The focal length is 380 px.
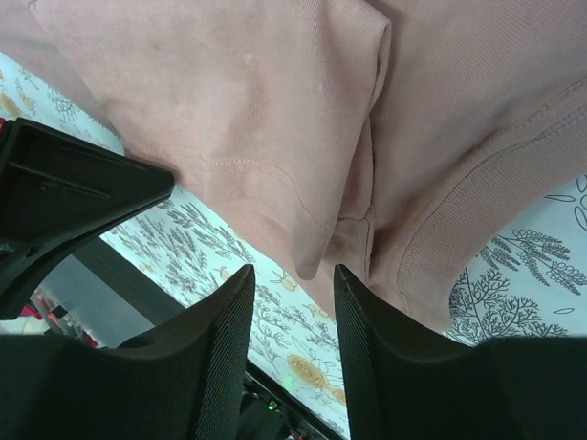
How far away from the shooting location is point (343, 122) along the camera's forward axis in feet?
0.420

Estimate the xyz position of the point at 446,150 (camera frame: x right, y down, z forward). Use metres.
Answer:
(0.056, -0.025, 0.137)

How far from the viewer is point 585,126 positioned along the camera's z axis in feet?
0.348

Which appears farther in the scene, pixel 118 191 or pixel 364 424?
pixel 118 191

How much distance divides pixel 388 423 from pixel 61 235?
19.0 cm

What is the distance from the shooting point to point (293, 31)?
12.6 cm

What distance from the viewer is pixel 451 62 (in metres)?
0.121

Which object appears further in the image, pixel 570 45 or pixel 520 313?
pixel 520 313

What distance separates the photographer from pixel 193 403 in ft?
0.207

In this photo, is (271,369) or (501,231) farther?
(271,369)

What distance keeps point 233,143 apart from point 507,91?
0.373 ft

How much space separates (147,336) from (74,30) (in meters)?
0.185

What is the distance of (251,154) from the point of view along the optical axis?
180mm

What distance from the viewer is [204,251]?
296mm

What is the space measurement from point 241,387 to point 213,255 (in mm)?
184

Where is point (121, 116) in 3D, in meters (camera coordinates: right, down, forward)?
(-0.101, -0.061, 0.221)

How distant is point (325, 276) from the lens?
0.623ft

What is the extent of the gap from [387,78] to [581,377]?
0.405 ft

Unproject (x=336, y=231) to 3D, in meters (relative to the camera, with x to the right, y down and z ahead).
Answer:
(0.018, 0.005, 0.157)

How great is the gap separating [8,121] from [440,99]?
0.202m

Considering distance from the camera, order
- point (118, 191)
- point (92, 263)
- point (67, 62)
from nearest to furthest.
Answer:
1. point (118, 191)
2. point (67, 62)
3. point (92, 263)

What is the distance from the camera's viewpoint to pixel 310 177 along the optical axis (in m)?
0.145

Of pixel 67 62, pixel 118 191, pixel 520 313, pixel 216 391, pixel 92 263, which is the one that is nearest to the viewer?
pixel 216 391
